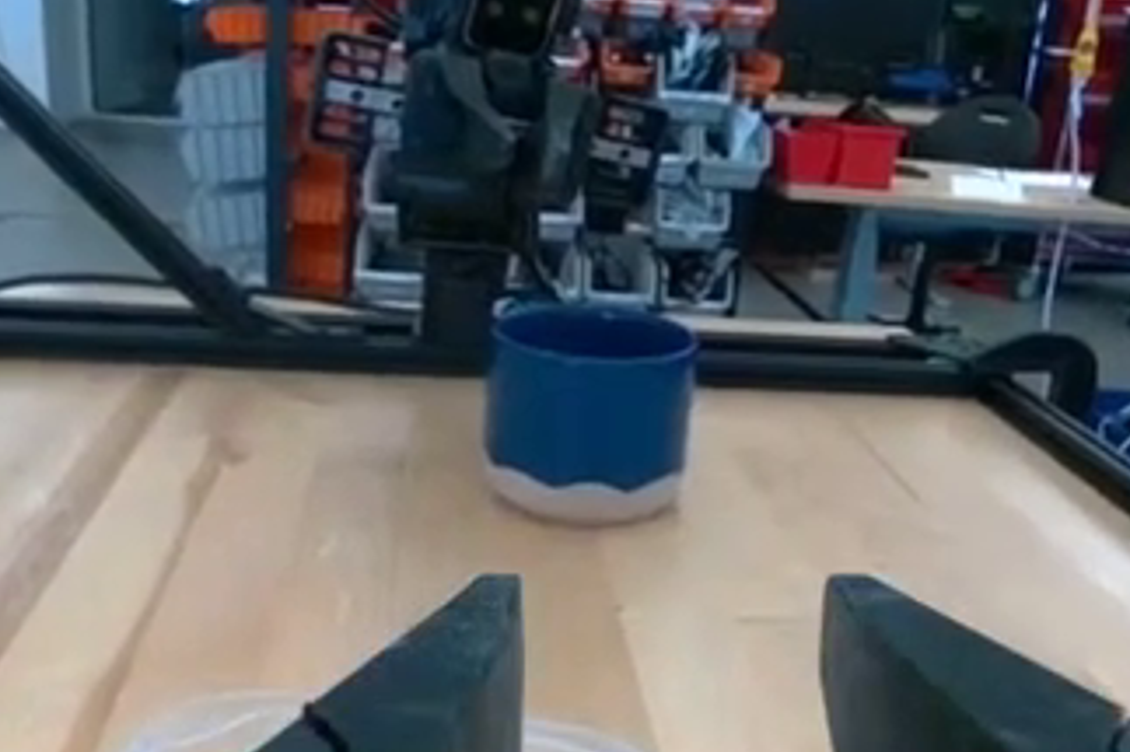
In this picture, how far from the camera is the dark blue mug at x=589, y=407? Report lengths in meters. 0.524
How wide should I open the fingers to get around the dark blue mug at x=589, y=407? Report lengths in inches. 3.8
